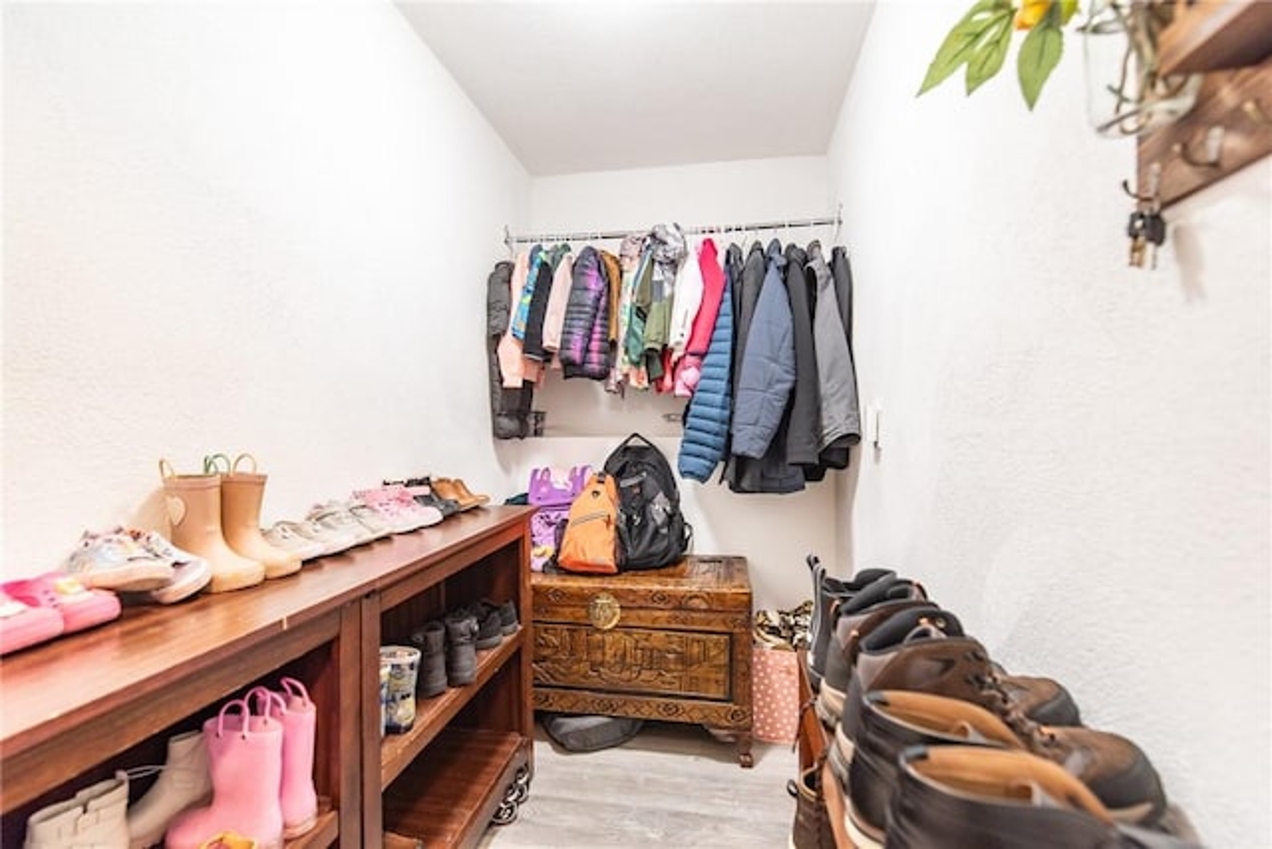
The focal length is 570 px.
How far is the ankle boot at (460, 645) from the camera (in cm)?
143.7
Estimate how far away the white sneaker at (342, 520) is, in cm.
127.6
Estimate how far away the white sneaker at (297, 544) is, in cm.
112.3
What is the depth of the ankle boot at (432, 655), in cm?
136.6
